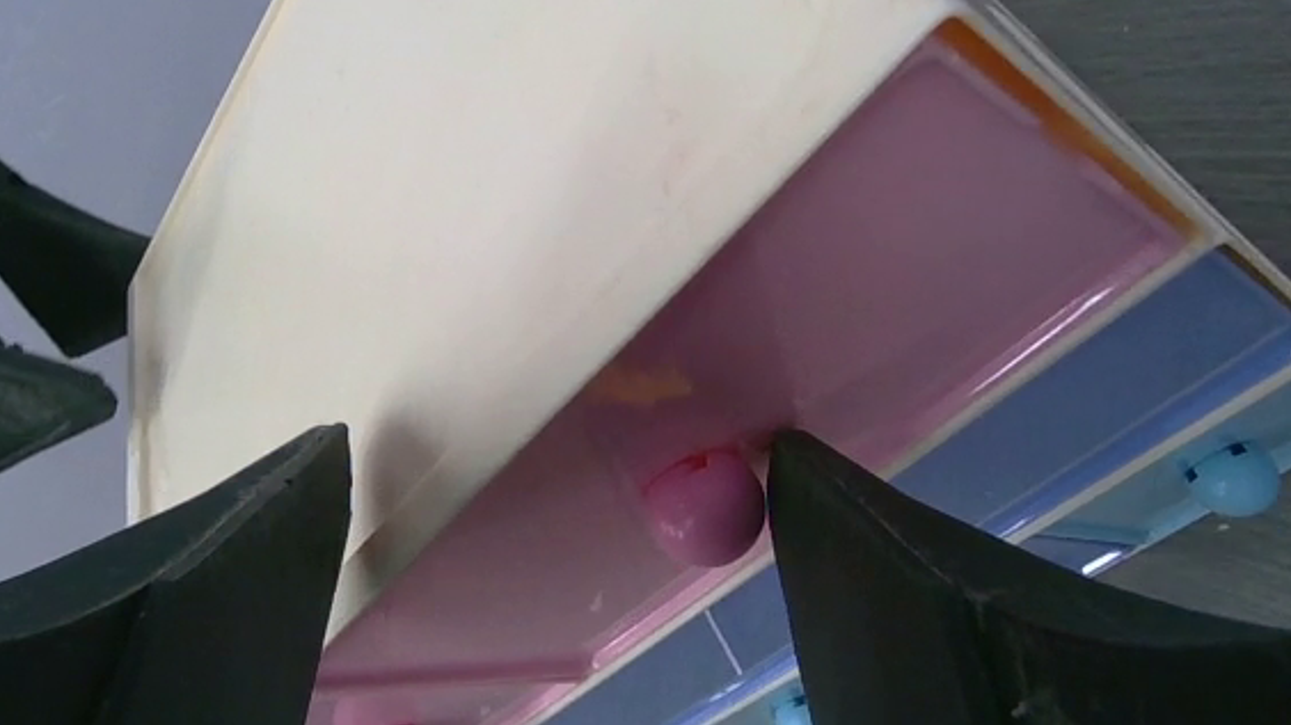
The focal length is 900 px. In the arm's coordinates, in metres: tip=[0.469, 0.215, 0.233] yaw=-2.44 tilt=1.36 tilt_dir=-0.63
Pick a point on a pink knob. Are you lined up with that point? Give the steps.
Pink knob: at (706, 504)
Going straight down, the gripper lands at: (556, 444)
Offset right in the picture ≈ 0.024 m
Offset up in the picture ≈ -0.013 m
Picture right, in the arm's axes = (cos(yaw), sin(yaw)) = (cos(-2.44), sin(-2.44)) = (-0.764, -0.645)
Picture up, in the arm's axes = (-sin(yaw), cos(yaw)) = (0.645, -0.764)
Move = offset right * picture right + offset up * picture up = 0.024 * (-0.764, -0.645) + (-0.013) * (0.645, -0.764) = (-0.027, -0.006) m
New position = tip + move = (0.469, 0.215) + (-0.027, -0.006) = (0.442, 0.209) m
Distance to move = sqrt((-0.027)^2 + (-0.006)^2) = 0.028 m
Lined up (within 0.02 m)? 0.028 >= 0.02, so no
